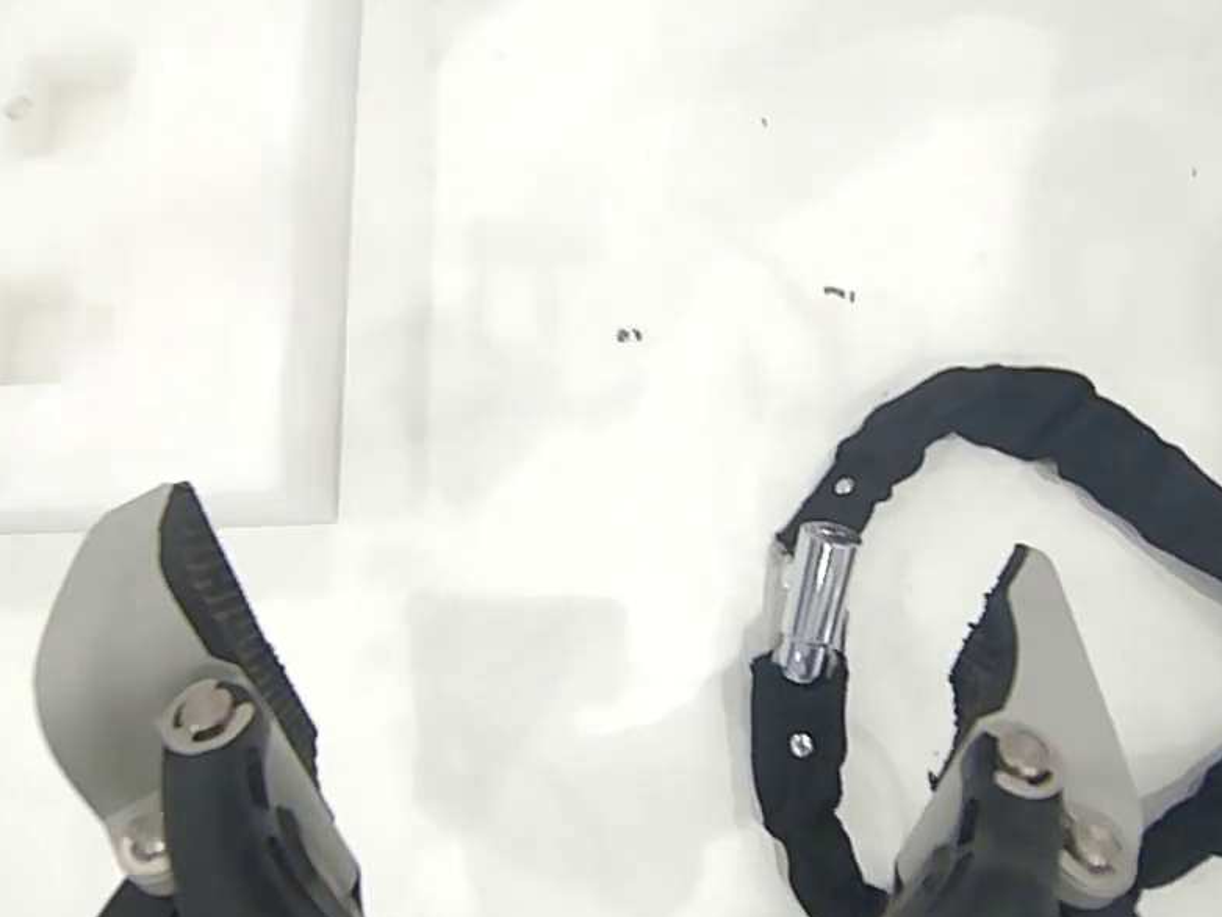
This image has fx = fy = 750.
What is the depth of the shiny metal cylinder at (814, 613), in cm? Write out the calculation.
Physical size: about 5.0 cm
Edge pixels: (803, 682), (830, 523)
Apparent size = sqrt((830 - 803)^2 + (682 - 523)^2) = 161 px
Depth = focal length * physical size / apparent size = 750 * 5.0 / 161 = 23.3 cm
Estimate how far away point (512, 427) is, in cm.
27.5
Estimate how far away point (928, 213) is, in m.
0.287
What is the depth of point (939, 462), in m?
0.269
